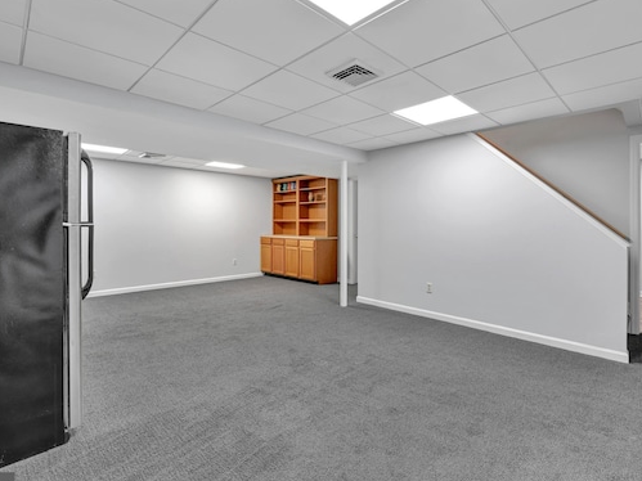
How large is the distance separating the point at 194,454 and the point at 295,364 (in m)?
1.26

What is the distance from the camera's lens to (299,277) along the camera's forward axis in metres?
7.53

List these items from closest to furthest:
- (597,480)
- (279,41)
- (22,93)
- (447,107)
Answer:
(597,480) → (279,41) → (22,93) → (447,107)

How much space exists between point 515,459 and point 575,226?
2539 millimetres

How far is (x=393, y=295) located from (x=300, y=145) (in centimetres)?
250

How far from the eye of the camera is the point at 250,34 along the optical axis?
2050 millimetres

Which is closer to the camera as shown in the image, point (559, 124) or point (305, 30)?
point (305, 30)

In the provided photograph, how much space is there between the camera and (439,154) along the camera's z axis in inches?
171

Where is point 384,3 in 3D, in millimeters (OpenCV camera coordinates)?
(337, -1255, 1734)

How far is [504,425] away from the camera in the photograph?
2.09 meters

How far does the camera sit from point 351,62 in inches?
92.3

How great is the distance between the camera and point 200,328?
4.21m

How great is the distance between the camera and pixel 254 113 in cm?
352

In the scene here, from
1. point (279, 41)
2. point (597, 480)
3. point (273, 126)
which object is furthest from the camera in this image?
point (273, 126)

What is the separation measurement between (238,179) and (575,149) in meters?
6.47

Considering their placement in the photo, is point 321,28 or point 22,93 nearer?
point 321,28

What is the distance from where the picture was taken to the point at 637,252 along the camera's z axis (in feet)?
11.9

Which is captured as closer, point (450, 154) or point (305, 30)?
point (305, 30)

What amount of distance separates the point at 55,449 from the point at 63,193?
4.59ft

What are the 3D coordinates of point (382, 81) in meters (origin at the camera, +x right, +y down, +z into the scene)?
(0.50, -1.27, 2.65)

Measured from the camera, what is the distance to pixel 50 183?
1.94 meters

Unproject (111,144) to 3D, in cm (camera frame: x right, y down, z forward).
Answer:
(-254, -118, 424)

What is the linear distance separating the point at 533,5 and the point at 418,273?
11.2ft
